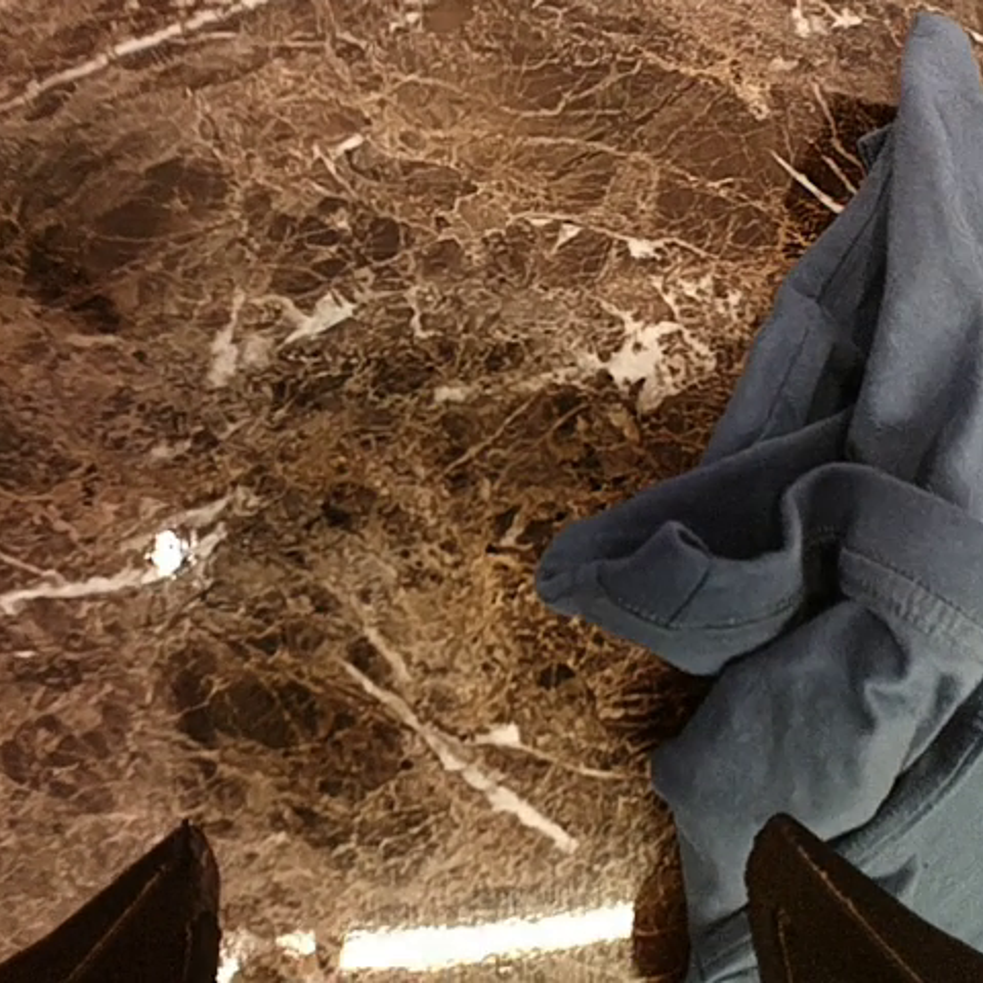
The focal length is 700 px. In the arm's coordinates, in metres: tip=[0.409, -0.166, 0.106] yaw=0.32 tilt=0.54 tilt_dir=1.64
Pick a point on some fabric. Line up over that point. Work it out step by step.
Fabric: pixel (893, 558)
Where the gripper would land: (435, 731)
Gap right in the picture ≈ 0.095 m
Gap up in the picture ≈ 0.042 m
Picture right, in the arm's axes = (cos(yaw), sin(yaw)) = (cos(0.32), sin(0.32)) = (0.949, 0.315)
Picture up, in the arm's axes = (-sin(yaw), cos(yaw)) = (-0.315, 0.949)
Move = gap right × picture right + gap up × picture up = 0.095 × (0.949, 0.315) + 0.042 × (-0.315, 0.949) = (0.077, 0.070) m
New position = tip + move = (0.409, -0.166) + (0.077, 0.070) = (0.486, -0.096) m
Distance to move = √(0.077² + 0.070²) = 0.104 m
Lined up before moving (within 0.02 m)? 0.104 ≥ 0.02, so no
